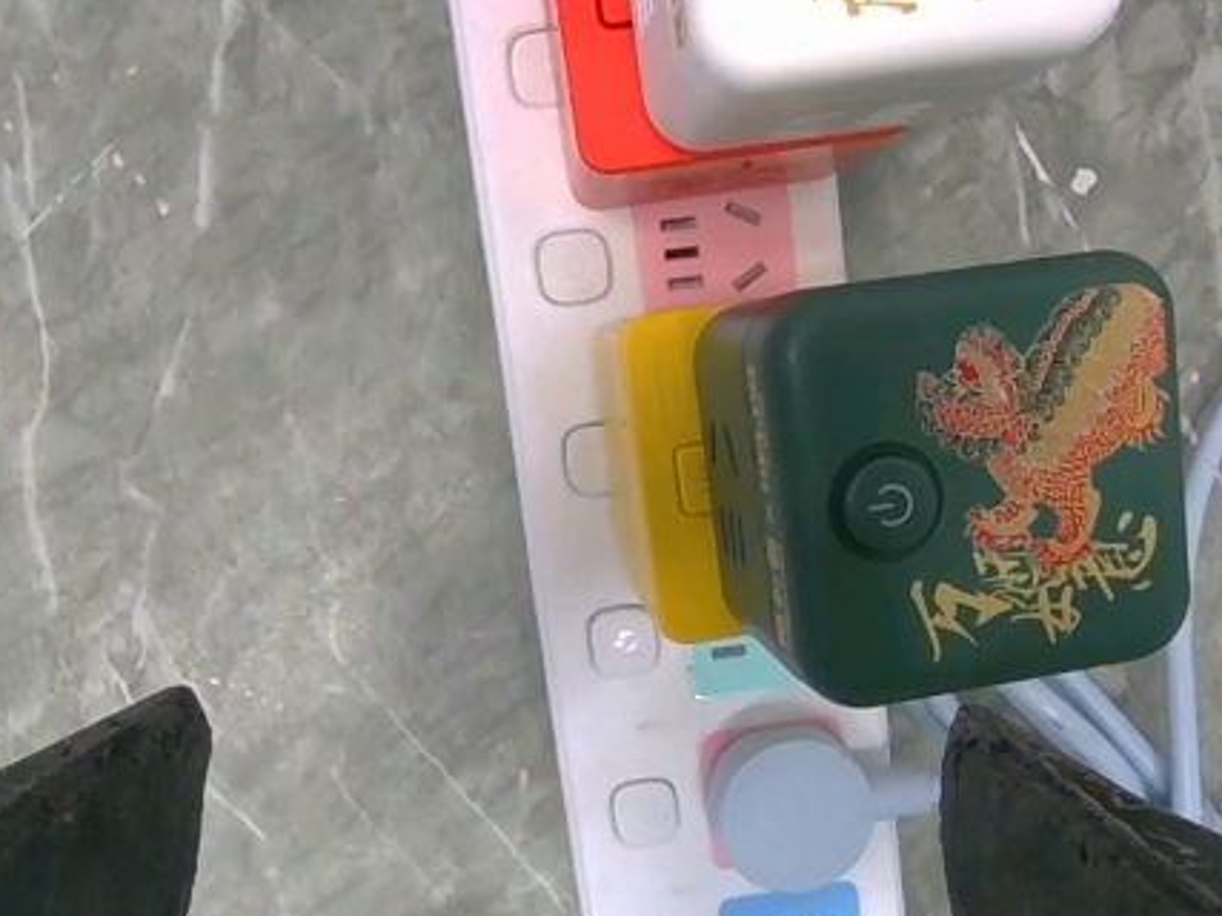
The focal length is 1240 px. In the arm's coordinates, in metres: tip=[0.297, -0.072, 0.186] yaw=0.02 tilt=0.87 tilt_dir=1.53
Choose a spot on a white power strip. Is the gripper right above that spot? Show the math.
White power strip: pixel (631, 719)
Spot straight below the gripper: (556, 642)
Offset right in the picture ~ 0.018 m
Offset up in the picture ~ -0.017 m
Picture right, in the arm's axes = (cos(yaw), sin(yaw)) = (cos(0.02), sin(0.02)) = (1.000, 0.020)
Picture up, in the arm's axes = (-sin(yaw), cos(yaw)) = (-0.020, 1.000)
Move = offset right * picture right + offset up * picture up = 0.018 * (1.000, 0.020) + (-0.017) * (-0.020, 1.000) = (0.018, -0.017) m
New position = tip + move = (0.297, -0.072) + (0.018, -0.017) = (0.315, -0.089) m
Length of the move = sqrt(0.018**2 + (-0.017)**2) = 0.025 m
Lined up (within 0.02 m)? 0.025 >= 0.02, so no
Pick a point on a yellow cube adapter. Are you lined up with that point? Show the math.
Yellow cube adapter: pixel (648, 347)
Spot straight below the gripper: (556, 642)
Offset right in the picture ~ 0.014 m
Offset up in the picture ~ 0.057 m
Picture right, in the arm's axes = (cos(yaw), sin(yaw)) = (cos(0.02), sin(0.02)) = (1.000, 0.020)
Picture up, in the arm's axes = (-sin(yaw), cos(yaw)) = (-0.020, 1.000)
Move = offset right * picture right + offset up * picture up = 0.014 * (1.000, 0.020) + 0.057 * (-0.020, 1.000) = (0.013, 0.057) m
New position = tip + move = (0.297, -0.072) + (0.013, 0.057) = (0.310, -0.015) m
Length of the move = sqrt(0.013**2 + 0.057**2) = 0.058 m
Lined up (within 0.02 m)? 0.058 >= 0.02, so no
